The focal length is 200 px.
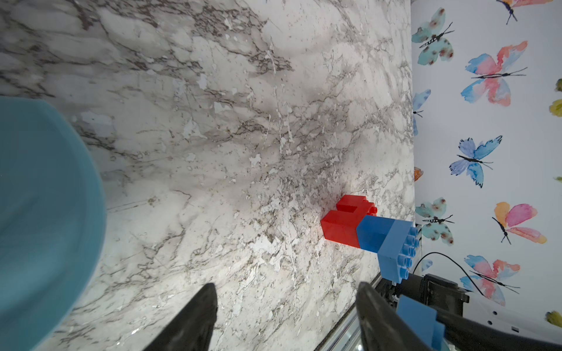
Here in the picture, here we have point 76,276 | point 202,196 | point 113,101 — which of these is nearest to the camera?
point 76,276

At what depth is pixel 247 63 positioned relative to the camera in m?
0.210

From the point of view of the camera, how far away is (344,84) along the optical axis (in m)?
0.342

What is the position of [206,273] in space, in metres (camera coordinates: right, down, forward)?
(-0.072, 0.083, 0.184)

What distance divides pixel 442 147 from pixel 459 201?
17.9cm

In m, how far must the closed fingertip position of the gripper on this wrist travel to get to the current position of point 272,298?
0.170

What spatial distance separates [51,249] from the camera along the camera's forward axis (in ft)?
0.388

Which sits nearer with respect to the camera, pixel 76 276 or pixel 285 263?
pixel 76 276

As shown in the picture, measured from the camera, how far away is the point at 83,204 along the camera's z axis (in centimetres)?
12.4

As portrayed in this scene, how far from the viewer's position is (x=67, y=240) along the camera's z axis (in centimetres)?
12.1

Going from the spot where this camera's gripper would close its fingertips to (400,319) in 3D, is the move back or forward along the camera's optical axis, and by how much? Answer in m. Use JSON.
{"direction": "back", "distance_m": 0.029}

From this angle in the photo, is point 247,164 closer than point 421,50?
Yes

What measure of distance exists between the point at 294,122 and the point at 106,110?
186 millimetres

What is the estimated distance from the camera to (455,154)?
647 mm

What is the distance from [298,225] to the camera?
0.885 ft

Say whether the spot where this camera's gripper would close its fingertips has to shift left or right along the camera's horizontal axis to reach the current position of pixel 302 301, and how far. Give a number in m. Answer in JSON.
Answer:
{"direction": "right", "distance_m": 0.028}

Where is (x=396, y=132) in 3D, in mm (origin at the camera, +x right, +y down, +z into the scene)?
(303, -115, 525)

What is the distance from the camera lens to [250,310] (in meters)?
0.219

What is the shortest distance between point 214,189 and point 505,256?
0.864 metres

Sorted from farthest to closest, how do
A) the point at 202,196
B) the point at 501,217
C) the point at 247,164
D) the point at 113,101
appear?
the point at 501,217
the point at 247,164
the point at 202,196
the point at 113,101

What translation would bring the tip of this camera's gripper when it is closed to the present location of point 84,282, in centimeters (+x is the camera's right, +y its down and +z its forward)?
(-11.4, 0.5, 1.7)

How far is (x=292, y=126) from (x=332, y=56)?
0.487 feet

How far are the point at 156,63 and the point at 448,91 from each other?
2.669ft

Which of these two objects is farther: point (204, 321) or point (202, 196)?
point (202, 196)

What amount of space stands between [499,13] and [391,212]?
1.888 feet

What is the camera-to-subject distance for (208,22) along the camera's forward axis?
180 millimetres

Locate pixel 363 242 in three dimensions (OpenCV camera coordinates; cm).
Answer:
(10.6, 7.7, 25.7)
